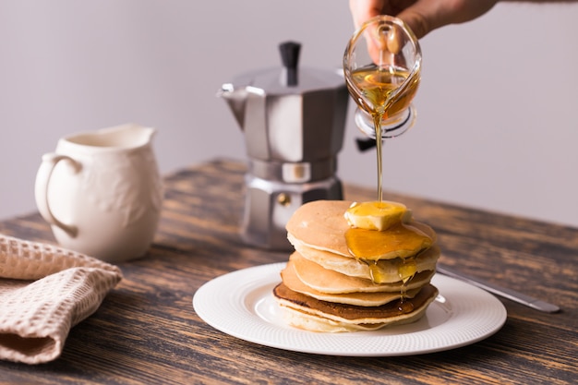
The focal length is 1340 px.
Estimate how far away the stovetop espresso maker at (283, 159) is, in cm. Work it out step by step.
Opposite edges: (262, 69), (291, 251)
Physical size ≈ 14.8 cm
Apparent size = √((291 − 262)² + (251 − 69)²) = 184 px
Depth = focal length × physical size / apparent size = 1340 × 14.8 / 184 = 107.8 cm
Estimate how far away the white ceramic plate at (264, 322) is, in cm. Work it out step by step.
Opposite edges: (192, 297), (504, 324)
Physical size ≈ 20.7 cm
Apparent size = √((504 − 192)² + (324 − 297)²) = 313 px
Depth = focal length × physical size / apparent size = 1340 × 20.7 / 313 = 88.6 cm
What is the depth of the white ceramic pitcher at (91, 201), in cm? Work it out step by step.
Opposite edges: (112, 127), (112, 262)
Physical size ≈ 10.3 cm
Apparent size = 262 − 127 = 135 px
Depth = focal length × physical size / apparent size = 1340 × 10.3 / 135 = 102.2 cm
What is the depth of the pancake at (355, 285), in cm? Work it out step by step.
Opposite edges: (289, 256), (432, 276)
Physical size ≈ 9.4 cm
Apparent size = √((432 − 289)² + (276 − 256)²) = 144 px
Depth = focal length × physical size / apparent size = 1340 × 9.4 / 144 = 87.5 cm
